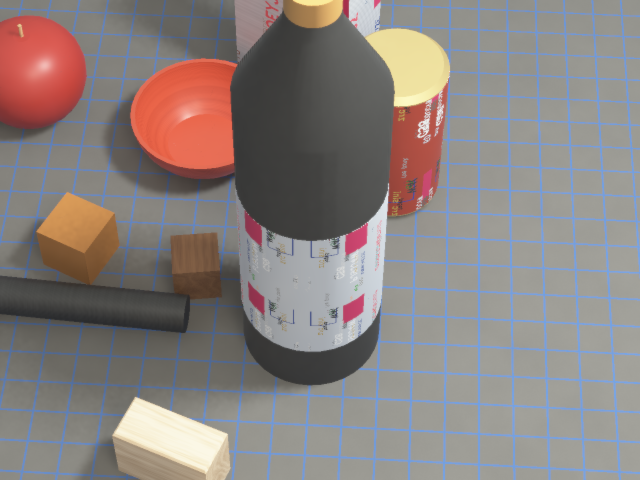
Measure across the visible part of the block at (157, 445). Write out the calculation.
Physical size ≈ 7.4 cm
Endpoints: (116, 429), (227, 473)
Size in pixels = √((227 - 116)² + (473 - 429)²) = 119 px
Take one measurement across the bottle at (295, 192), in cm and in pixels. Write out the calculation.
Physical size ≈ 8.5 cm
Endpoints: (236, 192), (387, 192)
Size in pixels = 387 - 236 = 151 px
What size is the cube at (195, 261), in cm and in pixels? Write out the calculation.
Physical size ≈ 4.3 cm
Endpoints: (193, 234), (198, 298)
Size in pixels = √((198 - 193)² + (298 - 234)²) = 64 px
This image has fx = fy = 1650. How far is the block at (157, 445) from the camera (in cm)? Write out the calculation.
Depth = focal length × physical size / size in pixels = 1650 × 7.4 / 119 = 102.6 cm
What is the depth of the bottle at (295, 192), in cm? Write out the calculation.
Depth = focal length × physical size / size in pixels = 1650 × 8.5 / 151 = 92.9 cm
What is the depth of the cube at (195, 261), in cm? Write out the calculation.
Depth = focal length × physical size / size in pixels = 1650 × 4.3 / 64 = 110.9 cm
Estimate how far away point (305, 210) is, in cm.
89.4
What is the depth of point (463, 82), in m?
1.193
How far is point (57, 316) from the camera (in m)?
1.054
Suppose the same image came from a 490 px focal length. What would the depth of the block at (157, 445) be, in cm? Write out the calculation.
Depth = focal length × physical size / size in pixels = 490 × 7.4 / 119 = 30.5 cm
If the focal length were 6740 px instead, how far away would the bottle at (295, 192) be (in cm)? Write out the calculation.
Depth = focal length × physical size / size in pixels = 6740 × 8.5 / 151 = 379.4 cm
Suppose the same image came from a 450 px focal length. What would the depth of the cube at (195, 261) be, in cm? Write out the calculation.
Depth = focal length × physical size / size in pixels = 450 × 4.3 / 64 = 30.2 cm
